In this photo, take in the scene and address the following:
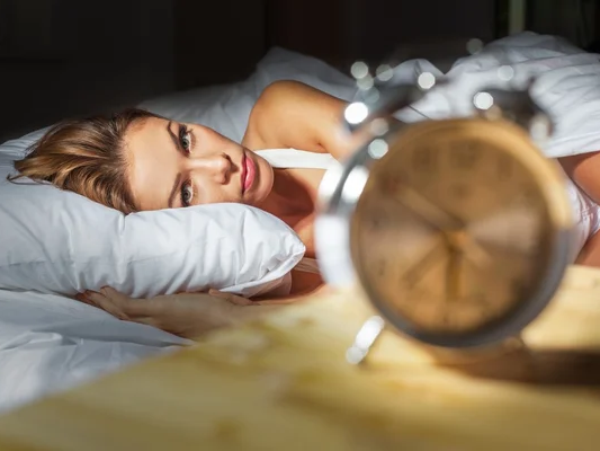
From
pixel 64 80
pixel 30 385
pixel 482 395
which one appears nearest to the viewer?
pixel 482 395

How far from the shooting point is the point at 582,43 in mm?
1659

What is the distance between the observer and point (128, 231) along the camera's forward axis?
0.89 meters

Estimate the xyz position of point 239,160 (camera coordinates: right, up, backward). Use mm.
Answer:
(-78, 83, -1030)

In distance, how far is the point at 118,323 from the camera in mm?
742

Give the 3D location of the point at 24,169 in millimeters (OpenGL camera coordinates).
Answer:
(-351, 71, -1021)

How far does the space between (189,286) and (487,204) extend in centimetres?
44

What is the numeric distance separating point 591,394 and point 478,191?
140 millimetres

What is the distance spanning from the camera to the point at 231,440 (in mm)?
421

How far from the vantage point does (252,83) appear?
1446 mm

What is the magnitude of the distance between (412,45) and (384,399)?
1.21m

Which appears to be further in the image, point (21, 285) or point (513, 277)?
point (21, 285)

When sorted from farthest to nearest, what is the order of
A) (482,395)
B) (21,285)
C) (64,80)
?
(64,80) → (21,285) → (482,395)

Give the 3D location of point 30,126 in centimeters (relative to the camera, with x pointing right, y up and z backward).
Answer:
(-40, 15, -118)

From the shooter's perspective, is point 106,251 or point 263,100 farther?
point 263,100

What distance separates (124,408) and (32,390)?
20cm

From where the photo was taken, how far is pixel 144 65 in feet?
4.20

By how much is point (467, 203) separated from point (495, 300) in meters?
0.07

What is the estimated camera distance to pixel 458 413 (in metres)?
0.45

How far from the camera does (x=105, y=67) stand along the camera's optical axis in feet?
4.00

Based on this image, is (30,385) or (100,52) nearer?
(30,385)

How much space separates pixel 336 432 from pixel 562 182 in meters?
0.21

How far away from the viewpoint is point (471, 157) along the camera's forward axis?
50cm
